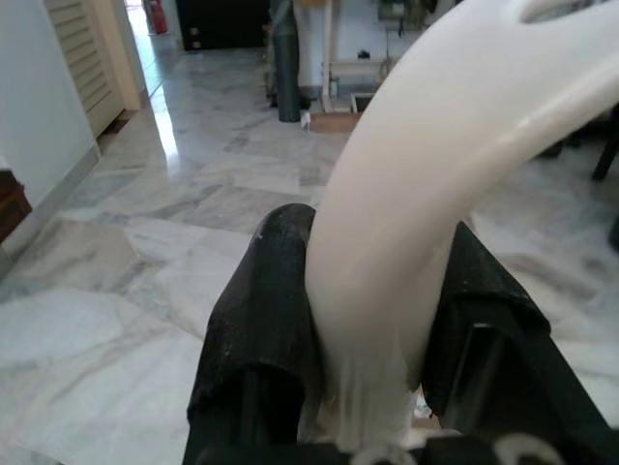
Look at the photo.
How far does the spot at pixel 310,308 lie from the point of view of this shot?
1: 2.4 inches
2: 4.8 inches
1
Identify the one closer to the camera: the spot at pixel 387,369 or the spot at pixel 183,305.
1: the spot at pixel 387,369
2: the spot at pixel 183,305
1
For the log: distance between the spot at pixel 183,305 and the spot at pixel 404,332?
1: 305.5 inches
2: 160.9 inches
3: 84.7 inches
4: 44.6 inches
4
What is the distance between the camera and the spot at pixel 121,401?
1: 65.4 inches
2: 34.9 inches
2
what's the real distance the spot at pixel 158,330 to the spot at pixel 520,155
1: 43.6 inches
2: 27.5 inches
3: 17.3 inches
4: 69.3 inches
1
Depth of the spot at pixel 404,332 from the viewer?
1: 1.4 inches
2: 2.4 inches
2
distance from camera to the spot at pixel 520,155?
1: 1.3 inches
2: 2.6 inches
2
The spot at pixel 158,330 — depth?
1: 41.0 inches
2: 25.3 inches
1
